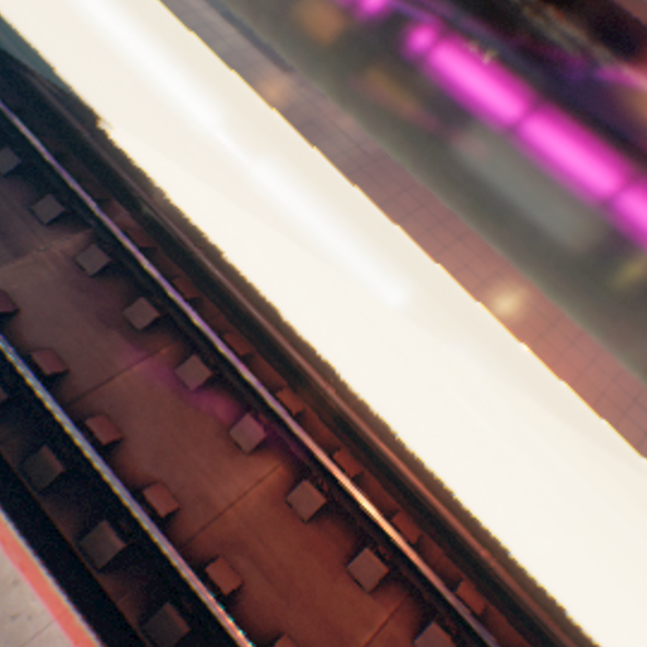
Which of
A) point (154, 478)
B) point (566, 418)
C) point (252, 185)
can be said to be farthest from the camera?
point (154, 478)

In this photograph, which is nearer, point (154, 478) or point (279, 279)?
point (279, 279)

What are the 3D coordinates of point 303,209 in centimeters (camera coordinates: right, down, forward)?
(-1, -6, 41)

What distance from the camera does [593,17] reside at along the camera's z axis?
1.57ft

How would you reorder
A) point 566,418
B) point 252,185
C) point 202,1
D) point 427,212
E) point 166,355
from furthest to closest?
1. point 202,1
2. point 427,212
3. point 166,355
4. point 252,185
5. point 566,418

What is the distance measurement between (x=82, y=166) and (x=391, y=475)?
237 inches

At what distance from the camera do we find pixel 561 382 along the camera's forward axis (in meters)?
9.91

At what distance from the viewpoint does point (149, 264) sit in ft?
32.0

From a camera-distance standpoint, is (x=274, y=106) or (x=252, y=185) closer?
(x=252, y=185)

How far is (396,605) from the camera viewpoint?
28.8 feet

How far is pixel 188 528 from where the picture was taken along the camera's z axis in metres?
8.42

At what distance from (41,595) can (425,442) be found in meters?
6.76

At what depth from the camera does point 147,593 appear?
26.0 feet

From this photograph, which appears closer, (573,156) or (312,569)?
(573,156)

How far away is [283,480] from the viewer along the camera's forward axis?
9.14 meters

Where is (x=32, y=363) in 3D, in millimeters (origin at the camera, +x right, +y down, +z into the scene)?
(-3253, 394, 8693)

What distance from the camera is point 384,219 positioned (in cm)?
1053

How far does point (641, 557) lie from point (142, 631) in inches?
318

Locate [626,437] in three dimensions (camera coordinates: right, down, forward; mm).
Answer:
(3778, 1364, 9747)

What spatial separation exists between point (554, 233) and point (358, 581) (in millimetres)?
8853

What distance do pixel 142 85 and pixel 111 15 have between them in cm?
5

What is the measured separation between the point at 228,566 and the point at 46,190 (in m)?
5.52

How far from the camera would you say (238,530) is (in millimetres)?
8602
